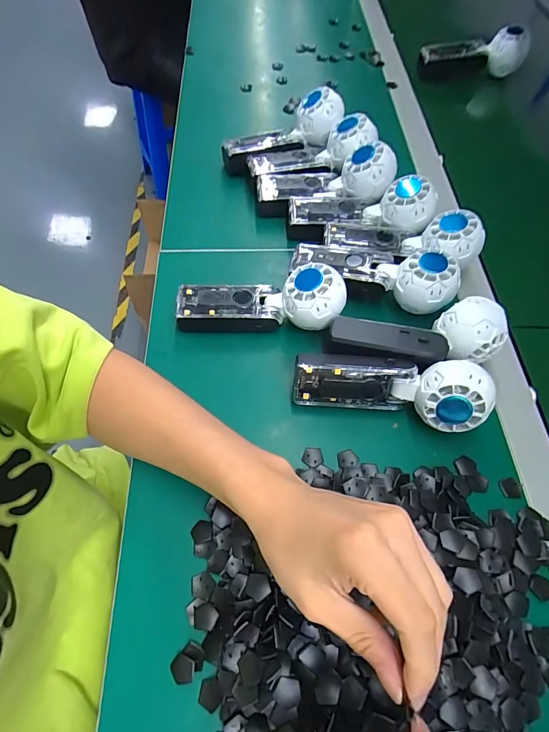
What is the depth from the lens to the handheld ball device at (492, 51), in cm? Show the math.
Edge pixels: (420, 66), (530, 39)
True span across the line of sight ≈ 18.7 cm
Span in pixels = sqrt((530 - 420)^2 + (66 - 39)^2) = 113 px
Focal length ≈ 370 px
Depth = focal length * true span / span in pixels = 370 * 18.7 / 113 = 61.2 cm
